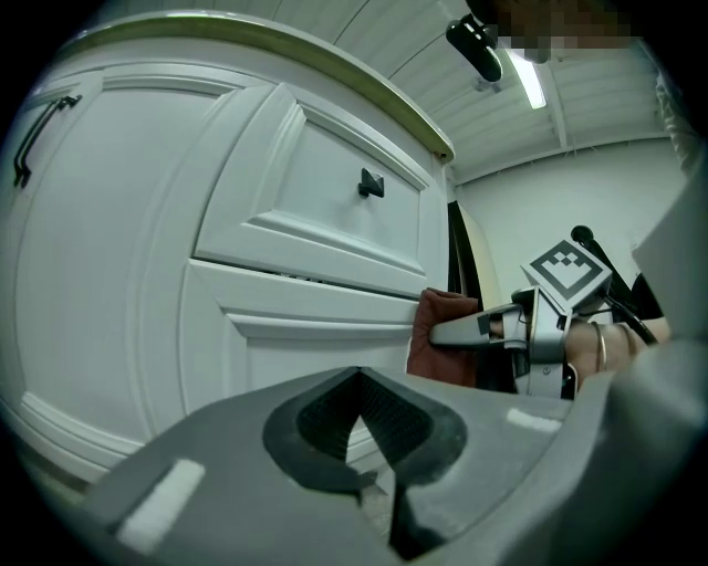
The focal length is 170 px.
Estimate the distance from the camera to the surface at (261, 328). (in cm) 11.6
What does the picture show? A hand-worn gripper holds a reddish-brown cloth against the front of a white cabinet, with a second gripper in the foreground.
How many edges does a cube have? Twelve edges.
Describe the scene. A wide-angle view shows white panelled cabinetry with dark hardware, seen from low down over a grey gripper with dark jaws. On the right, another gripper device with a black-and-white marker on it holds a reddish-brown cloth against the cabinet front. A white ceiling with a bright light is visible above.
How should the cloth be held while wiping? Pinch it firmly and keep it flat.
